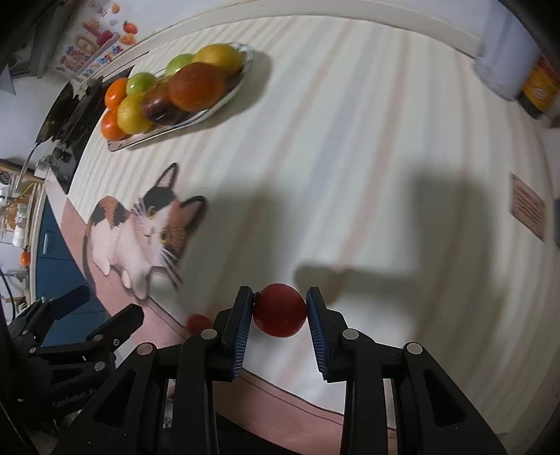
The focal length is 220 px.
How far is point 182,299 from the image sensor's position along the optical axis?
195mm

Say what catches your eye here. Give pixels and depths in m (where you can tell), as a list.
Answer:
- small red tomato (279, 310): 0.114 m
- white container (504, 66)
- black stove (70, 116)
- long white plate (224, 99): 0.182 m
- sauce bottle (539, 87)

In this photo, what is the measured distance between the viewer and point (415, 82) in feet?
0.506

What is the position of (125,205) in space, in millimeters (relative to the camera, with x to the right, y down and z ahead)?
(-212, -46, 244)

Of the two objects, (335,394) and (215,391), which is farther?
(215,391)

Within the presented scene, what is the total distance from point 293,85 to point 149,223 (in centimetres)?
22.6

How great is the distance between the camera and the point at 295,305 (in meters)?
0.116

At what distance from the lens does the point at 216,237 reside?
0.629 feet

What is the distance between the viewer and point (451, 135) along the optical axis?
14.0cm

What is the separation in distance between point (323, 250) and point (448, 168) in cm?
13.7

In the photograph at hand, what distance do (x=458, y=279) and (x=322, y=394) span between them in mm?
147

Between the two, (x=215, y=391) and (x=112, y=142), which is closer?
(x=215, y=391)

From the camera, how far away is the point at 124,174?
0.843 ft

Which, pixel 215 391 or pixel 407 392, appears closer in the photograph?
pixel 407 392

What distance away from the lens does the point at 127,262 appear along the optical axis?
8.95 inches

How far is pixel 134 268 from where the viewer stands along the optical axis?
0.729 ft

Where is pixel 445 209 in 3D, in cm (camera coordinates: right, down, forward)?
(13.7, -2.3, 13.8)

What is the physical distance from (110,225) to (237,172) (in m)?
0.225
